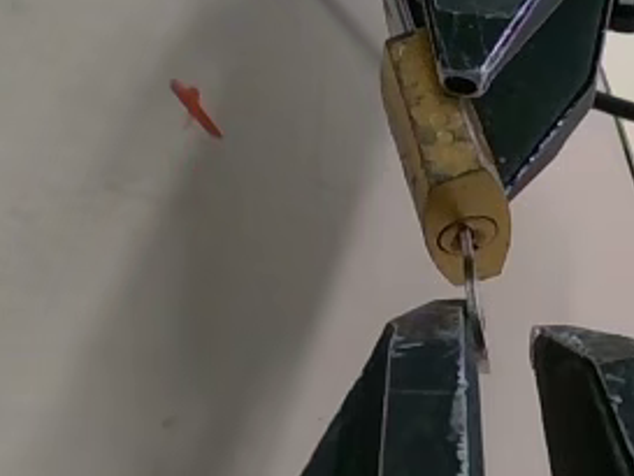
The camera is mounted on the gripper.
* **range offset the surface at <270, 52> behind the surface at <570, 66> (cm):** 10.6
* **the surface at <303, 405> observed depth (cm):** 18.8
* **distance the surface at <168, 228> to the surface at <303, 405> (cm):** 4.4
* **the surface at <270, 52> ↔ the surface at <349, 314> distance (cm):** 6.9
* **depth to the surface at <163, 326> (cm):** 17.4
* **distance from camera to the surface at <168, 228> (cm):** 18.5
* **which nearer the surface at <349, 314> vs the surface at <10, 335>:** surface at <10, 335>
* **range the surface at <163, 326> to the surface at <570, 66> (cm):** 9.0
